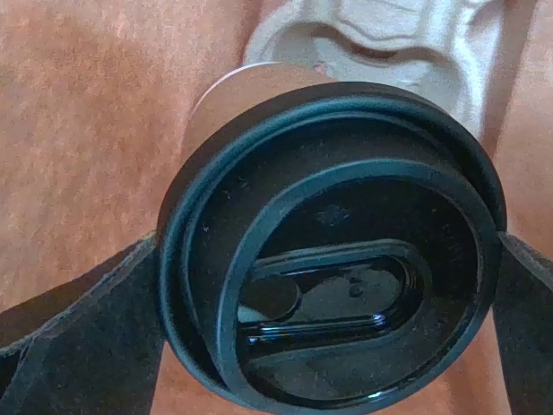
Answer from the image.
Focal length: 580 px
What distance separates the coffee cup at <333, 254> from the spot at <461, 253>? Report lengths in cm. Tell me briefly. 3 centimetres
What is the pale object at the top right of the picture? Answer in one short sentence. It is a light grey moulded piece with curved, recessed shapes, which looks like a drink carrier.
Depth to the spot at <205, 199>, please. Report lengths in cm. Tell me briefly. 12 centimetres, roughly.
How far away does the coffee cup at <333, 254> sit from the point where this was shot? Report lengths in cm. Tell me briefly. 12 centimetres.
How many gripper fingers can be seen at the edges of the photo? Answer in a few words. Two fingers
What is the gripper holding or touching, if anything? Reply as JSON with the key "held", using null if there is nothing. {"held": "coffee cup with a black lid"}
